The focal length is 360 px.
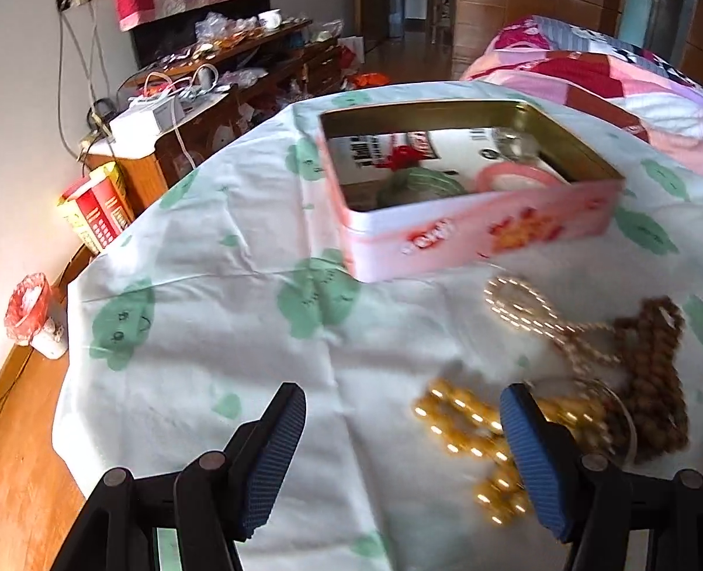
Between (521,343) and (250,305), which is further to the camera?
(250,305)

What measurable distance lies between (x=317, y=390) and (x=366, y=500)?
0.055m

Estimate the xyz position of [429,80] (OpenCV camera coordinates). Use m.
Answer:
(0.515, -1.476, 2.241)

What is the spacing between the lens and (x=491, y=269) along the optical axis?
7.93 inches

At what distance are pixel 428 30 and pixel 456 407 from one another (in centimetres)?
477.4

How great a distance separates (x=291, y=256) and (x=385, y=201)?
76 millimetres

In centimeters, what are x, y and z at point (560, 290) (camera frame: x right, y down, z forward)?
(12.1, 0.3, 18.5)

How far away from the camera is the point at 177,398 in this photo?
0.485ft

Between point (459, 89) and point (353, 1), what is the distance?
298.6 centimetres

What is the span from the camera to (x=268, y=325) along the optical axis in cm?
18.1

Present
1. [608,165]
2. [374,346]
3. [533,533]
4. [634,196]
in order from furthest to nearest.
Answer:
[634,196] → [608,165] → [374,346] → [533,533]

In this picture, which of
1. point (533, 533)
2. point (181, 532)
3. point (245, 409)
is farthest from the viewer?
point (245, 409)

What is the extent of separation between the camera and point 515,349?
0.164 metres

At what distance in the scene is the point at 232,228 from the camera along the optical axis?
0.234 metres

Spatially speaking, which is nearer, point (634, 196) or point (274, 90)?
point (634, 196)

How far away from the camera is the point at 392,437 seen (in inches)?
5.54

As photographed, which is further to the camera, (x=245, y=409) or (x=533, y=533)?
(x=245, y=409)

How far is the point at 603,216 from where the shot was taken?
20.1cm

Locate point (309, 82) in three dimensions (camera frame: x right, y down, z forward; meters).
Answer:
(-0.246, -1.036, 1.634)

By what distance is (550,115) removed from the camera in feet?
1.121

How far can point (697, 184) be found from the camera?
24.0cm

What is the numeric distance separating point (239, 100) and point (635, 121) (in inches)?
50.51

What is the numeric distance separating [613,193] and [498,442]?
0.182 meters
